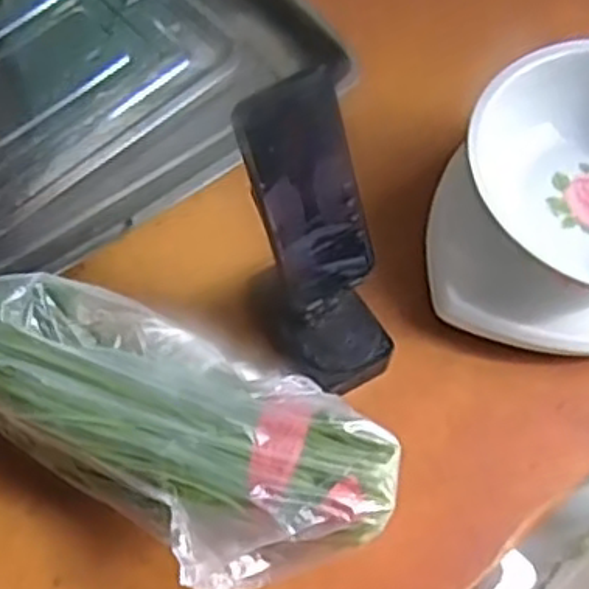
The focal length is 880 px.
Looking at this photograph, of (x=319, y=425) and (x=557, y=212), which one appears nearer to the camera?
(x=319, y=425)

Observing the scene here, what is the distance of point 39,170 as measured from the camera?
2.716 ft

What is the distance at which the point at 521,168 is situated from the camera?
0.799 metres

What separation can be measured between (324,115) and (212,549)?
0.322 meters

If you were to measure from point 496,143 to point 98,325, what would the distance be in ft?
1.188

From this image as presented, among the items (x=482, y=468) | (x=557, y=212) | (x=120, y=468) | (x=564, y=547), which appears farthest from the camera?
(x=564, y=547)

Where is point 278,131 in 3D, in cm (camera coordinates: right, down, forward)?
(-1.2, -11.1, 63.1)

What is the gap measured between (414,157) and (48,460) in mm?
439

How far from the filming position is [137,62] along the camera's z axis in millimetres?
910

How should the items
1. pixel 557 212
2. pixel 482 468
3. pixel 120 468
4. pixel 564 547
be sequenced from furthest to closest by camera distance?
1. pixel 564 547
2. pixel 557 212
3. pixel 482 468
4. pixel 120 468

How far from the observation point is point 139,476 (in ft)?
2.032

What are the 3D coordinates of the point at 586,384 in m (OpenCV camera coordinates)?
(0.244, 0.079, 0.767)

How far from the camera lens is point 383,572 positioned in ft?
2.201

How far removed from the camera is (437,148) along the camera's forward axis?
85.9 cm

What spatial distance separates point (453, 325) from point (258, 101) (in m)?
0.273

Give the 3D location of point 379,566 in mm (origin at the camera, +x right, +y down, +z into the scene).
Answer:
(67, 211, 671)

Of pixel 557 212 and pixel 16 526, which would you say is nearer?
pixel 16 526

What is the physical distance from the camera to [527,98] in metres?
0.787

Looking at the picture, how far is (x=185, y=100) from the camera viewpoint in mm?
888

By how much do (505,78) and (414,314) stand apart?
20.7 centimetres

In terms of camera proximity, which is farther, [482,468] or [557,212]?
[557,212]

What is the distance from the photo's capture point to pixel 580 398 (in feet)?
2.493

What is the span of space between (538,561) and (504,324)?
2.854ft
